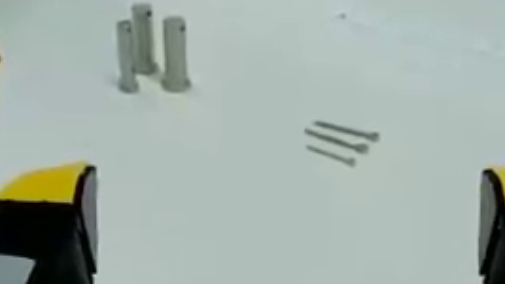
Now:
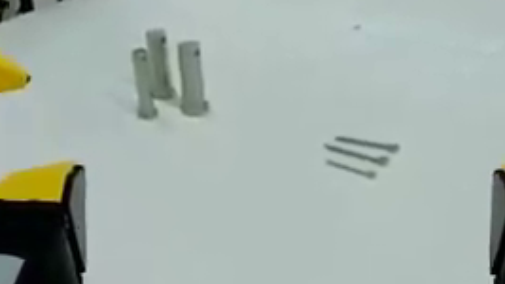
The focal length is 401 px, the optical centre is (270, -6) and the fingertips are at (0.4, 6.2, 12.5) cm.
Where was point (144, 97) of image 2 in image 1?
[126, 71]
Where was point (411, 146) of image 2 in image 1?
[391, 135]
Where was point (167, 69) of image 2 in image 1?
[151, 43]
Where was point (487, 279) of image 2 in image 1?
[475, 279]
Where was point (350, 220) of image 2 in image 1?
[330, 206]
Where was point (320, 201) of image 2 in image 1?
[300, 185]
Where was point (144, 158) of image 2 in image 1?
[127, 132]
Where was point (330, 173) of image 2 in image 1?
[311, 158]
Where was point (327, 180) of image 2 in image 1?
[310, 165]
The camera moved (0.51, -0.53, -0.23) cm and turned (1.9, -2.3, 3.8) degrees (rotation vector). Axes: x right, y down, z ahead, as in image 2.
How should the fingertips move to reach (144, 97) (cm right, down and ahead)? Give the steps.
Same point in image 1: (126, 71)
Lens distortion: small
Corrected for the turn = (126, 71) rotated by (-1.9, 2.3, -3.8) degrees = (149, 93)
Shift in x = 149 - 144 = 5 px, too small to triangulate
Estimated depth: about 32.8 cm
Right of the camera: about -10.9 cm
Down from the camera: about 8.9 cm
From the fingertips = (right, down, depth) - fingertips = (-10.9, 8.9, 32.8) - (0.4, 6.2, 12.5) = (-11.3, 2.7, 20.3) cm
If I closed now, would that point be between the fingertips? no
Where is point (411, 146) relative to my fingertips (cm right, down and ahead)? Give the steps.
Same point in image 1: (391, 135)
Lens distortion: too large to triangulate
Estimated depth: about 29.3 cm
Right of the camera: about 11.4 cm
Down from the camera: about 12.3 cm
From the fingertips = (right, down, depth) - fingertips = (11.4, 12.3, 29.3) - (0.4, 6.2, 12.5) = (11.0, 6.1, 16.8) cm
If I closed now, would that point be between the fingertips? no
